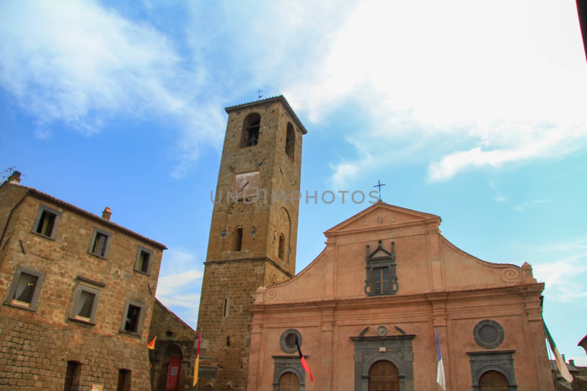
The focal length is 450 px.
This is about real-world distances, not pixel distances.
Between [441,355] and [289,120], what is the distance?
1793 cm

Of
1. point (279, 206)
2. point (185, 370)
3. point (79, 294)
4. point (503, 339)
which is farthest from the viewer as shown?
point (279, 206)

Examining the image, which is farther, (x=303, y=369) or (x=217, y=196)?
(x=217, y=196)

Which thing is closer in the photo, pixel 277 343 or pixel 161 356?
pixel 277 343

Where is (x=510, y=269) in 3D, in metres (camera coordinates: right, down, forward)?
(7.17, 2.44, 15.05)

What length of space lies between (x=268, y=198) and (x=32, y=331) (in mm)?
12318

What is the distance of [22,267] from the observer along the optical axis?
15.4 metres

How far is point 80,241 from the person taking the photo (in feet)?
58.3

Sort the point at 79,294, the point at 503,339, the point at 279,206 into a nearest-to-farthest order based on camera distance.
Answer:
the point at 503,339 → the point at 79,294 → the point at 279,206

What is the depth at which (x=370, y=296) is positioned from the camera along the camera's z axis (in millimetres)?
16672

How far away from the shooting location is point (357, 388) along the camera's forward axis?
15430 millimetres

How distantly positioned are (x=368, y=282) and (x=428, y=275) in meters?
2.18

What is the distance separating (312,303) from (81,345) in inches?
341

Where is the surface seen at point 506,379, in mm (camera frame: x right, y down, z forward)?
(6425, 5567, 13719)

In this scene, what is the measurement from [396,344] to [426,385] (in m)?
1.57

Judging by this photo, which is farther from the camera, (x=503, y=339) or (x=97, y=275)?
(x=97, y=275)

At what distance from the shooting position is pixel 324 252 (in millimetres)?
18406

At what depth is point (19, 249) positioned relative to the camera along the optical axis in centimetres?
1551

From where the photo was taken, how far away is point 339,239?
723 inches

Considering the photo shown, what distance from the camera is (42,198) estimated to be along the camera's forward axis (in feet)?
54.6

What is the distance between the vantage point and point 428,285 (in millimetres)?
16047

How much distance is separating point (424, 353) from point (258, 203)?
471 inches

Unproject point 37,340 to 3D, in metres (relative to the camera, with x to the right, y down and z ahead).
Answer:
(-8.62, 4.87, 15.30)
